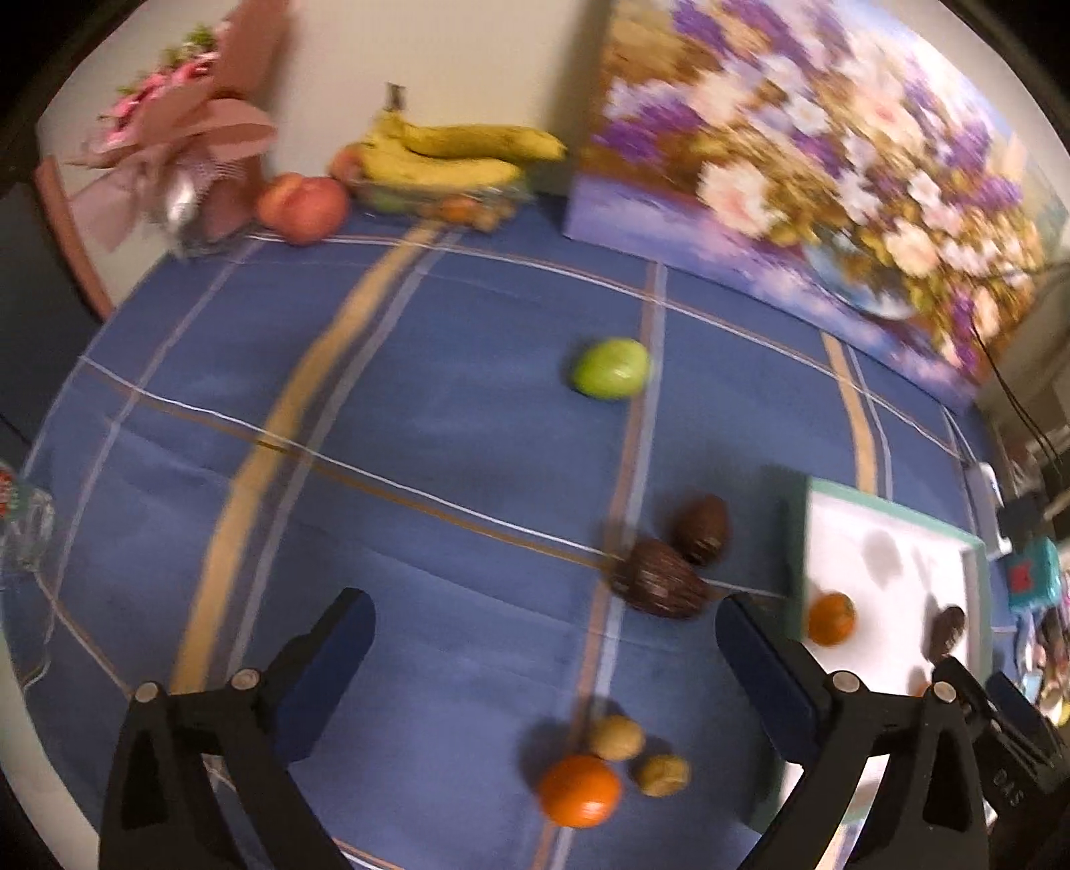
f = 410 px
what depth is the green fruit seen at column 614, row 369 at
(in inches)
10 in
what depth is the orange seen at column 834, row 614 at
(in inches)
7 in
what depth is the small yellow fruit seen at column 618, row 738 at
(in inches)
6 in
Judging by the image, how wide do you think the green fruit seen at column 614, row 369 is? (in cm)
5 cm
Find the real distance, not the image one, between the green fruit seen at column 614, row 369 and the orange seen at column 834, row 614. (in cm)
20 cm
